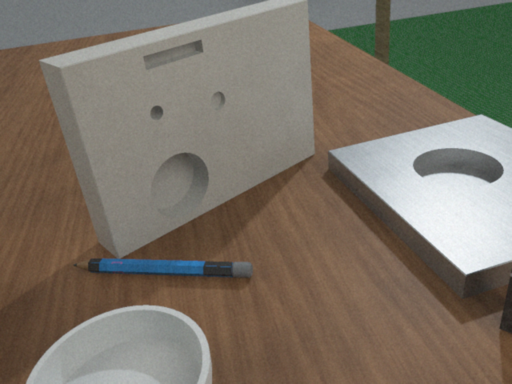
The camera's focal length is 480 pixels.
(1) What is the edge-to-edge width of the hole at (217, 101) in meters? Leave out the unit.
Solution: 0.010
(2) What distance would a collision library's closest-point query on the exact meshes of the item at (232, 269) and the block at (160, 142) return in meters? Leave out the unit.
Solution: 0.006
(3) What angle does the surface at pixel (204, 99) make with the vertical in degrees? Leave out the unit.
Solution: 0
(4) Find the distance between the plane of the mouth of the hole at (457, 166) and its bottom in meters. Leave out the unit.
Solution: 0.011
